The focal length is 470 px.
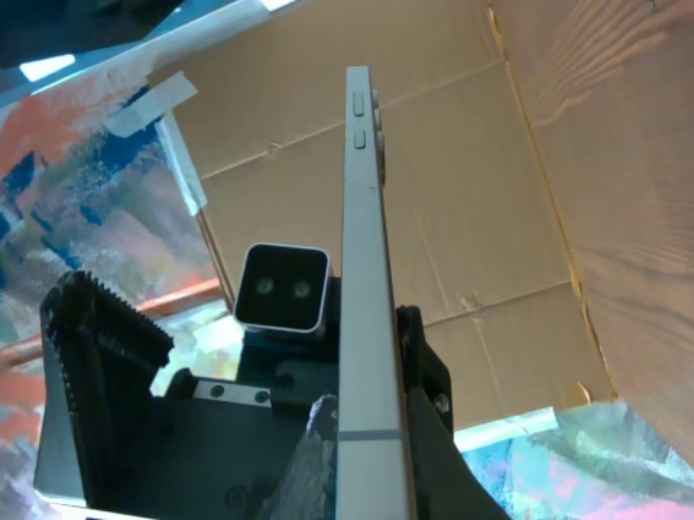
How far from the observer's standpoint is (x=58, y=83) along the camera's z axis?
0.927 meters

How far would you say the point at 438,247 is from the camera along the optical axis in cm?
82.6

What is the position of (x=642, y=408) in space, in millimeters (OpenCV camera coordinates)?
(429, 215, 664)

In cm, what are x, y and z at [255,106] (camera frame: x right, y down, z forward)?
(-16.5, -27.8, 84.7)

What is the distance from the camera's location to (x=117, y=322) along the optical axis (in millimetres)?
156

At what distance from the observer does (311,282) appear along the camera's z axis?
8.39 inches

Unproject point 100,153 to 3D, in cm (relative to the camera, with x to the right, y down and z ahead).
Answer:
(-48.2, -20.9, 92.4)

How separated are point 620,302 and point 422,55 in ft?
1.619

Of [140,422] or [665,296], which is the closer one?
[140,422]

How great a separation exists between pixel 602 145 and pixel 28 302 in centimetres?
109.9

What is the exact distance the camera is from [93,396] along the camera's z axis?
145 mm

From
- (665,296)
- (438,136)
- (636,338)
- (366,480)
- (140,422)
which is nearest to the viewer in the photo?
(366,480)

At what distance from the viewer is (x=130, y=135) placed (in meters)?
0.906

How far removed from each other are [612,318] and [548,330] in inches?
6.47

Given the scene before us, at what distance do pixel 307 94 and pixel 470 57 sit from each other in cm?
28.4

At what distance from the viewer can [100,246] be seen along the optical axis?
95.1cm

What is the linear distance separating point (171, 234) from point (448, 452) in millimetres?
925

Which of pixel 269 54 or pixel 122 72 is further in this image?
pixel 122 72

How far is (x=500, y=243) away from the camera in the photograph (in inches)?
31.73

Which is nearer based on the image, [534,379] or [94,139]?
[534,379]

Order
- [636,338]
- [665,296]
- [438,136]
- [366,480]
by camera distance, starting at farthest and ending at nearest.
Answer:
[438,136], [636,338], [665,296], [366,480]

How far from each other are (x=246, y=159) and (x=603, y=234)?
60.1cm

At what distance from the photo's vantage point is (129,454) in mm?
173
